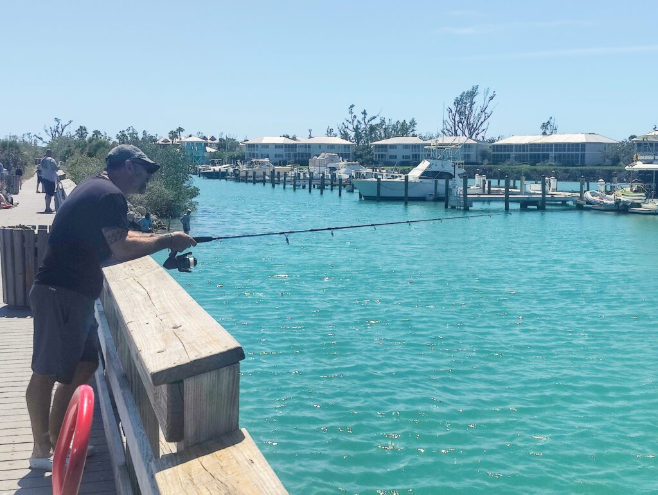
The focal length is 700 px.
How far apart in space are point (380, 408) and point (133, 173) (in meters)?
6.35

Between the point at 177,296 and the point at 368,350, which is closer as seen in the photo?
the point at 177,296

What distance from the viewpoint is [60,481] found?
295 cm

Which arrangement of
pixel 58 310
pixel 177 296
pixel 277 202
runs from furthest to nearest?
pixel 277 202
pixel 58 310
pixel 177 296

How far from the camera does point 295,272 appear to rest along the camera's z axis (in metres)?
21.2

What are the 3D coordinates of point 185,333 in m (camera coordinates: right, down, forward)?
(-0.51, 0.30, 2.46)

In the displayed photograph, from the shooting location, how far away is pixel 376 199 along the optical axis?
5784 cm

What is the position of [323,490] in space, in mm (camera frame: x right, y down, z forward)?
(-58, 2589, 7434)

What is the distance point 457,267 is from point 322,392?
14.6 meters

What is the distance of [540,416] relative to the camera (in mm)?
9586

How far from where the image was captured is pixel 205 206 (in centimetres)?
5228

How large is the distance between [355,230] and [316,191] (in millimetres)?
38847

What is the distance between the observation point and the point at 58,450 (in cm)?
296

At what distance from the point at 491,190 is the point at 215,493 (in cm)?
6237

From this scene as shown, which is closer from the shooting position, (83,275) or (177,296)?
(177,296)

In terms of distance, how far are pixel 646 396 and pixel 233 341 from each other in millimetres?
9910

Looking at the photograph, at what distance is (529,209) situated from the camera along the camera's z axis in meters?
52.0

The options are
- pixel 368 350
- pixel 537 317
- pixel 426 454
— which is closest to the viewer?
pixel 426 454

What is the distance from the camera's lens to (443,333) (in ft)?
45.5

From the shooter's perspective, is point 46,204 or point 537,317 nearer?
point 537,317

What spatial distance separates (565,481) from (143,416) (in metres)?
6.14

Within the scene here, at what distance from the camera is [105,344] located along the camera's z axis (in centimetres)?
439

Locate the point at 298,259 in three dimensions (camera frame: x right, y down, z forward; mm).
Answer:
(-1063, 414, 24266)
